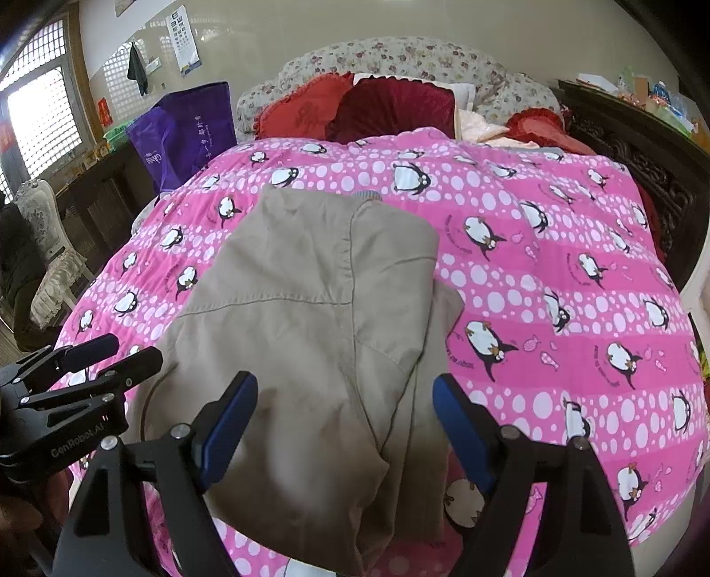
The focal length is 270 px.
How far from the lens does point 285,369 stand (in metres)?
0.15

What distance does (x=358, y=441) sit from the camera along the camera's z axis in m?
0.11

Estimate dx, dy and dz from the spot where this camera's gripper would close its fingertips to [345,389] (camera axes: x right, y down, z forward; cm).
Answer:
(0.0, 0.8, 0.4)

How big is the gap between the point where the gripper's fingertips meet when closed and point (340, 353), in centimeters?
2.3

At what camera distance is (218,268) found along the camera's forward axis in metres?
0.23

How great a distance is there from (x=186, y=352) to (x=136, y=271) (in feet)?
1.02

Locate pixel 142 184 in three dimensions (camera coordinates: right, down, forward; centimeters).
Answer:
(-177.4, -104.5, 174.6)

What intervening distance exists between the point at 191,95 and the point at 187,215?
1.479 ft

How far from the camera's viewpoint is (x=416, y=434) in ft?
0.45

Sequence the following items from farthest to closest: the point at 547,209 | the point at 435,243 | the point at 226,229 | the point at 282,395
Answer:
1. the point at 226,229
2. the point at 547,209
3. the point at 435,243
4. the point at 282,395

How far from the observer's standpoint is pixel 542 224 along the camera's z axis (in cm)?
28.1

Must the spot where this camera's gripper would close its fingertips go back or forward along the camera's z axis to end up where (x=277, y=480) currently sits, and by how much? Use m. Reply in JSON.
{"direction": "back", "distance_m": 0.030}

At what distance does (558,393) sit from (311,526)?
21.1cm

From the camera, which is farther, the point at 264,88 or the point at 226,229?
the point at 264,88

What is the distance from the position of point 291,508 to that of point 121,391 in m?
0.11

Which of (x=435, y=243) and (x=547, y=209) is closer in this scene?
(x=435, y=243)

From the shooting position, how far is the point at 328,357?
0.15 metres

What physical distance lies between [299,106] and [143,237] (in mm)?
686

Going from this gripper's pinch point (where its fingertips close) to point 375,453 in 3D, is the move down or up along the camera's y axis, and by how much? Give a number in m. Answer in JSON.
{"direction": "down", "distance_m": 0.031}

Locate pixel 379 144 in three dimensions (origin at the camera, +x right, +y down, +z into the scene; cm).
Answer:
(7.3, -31.5, 47.2)

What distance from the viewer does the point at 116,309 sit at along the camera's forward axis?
0.31m

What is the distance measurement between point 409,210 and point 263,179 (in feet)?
0.78

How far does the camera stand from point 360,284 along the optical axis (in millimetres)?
184

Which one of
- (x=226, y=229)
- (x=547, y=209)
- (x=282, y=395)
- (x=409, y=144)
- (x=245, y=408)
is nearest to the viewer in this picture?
(x=245, y=408)

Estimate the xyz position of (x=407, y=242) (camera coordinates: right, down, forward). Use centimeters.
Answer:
(4.5, -4.3, 18.4)

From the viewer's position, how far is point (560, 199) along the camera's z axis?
29.4cm
